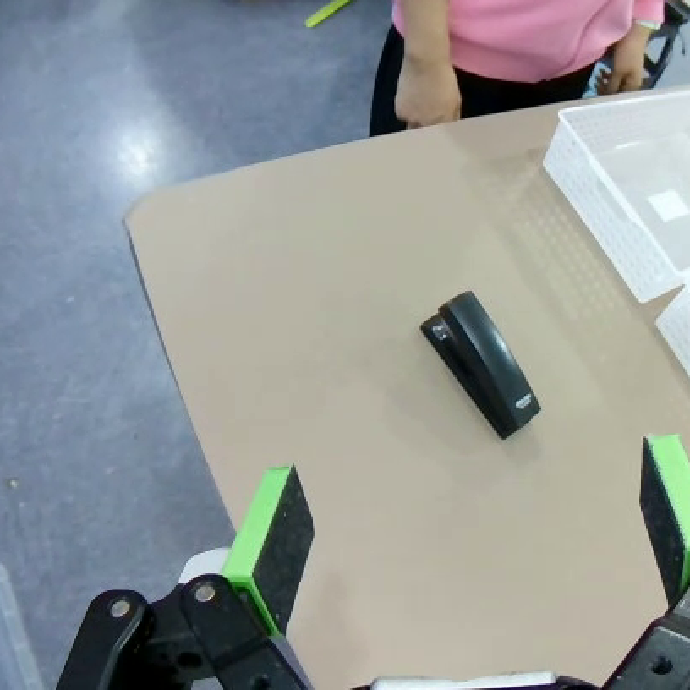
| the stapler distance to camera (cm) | 46.6 |
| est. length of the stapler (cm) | 11.4 |
